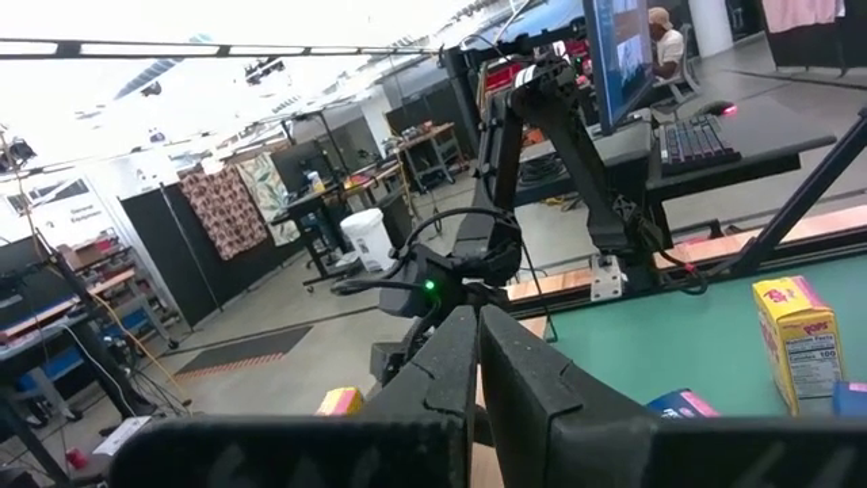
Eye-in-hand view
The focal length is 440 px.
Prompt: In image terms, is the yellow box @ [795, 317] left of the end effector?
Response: No.

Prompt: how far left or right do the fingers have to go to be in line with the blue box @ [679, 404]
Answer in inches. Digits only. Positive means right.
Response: +7

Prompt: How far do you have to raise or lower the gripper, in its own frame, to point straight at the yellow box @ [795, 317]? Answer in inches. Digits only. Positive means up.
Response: -5

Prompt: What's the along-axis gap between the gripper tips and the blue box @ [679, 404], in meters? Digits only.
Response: 0.18

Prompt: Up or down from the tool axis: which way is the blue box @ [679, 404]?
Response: down

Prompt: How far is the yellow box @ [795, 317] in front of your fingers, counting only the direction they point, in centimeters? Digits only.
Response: 24

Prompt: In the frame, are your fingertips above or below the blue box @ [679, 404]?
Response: Above.

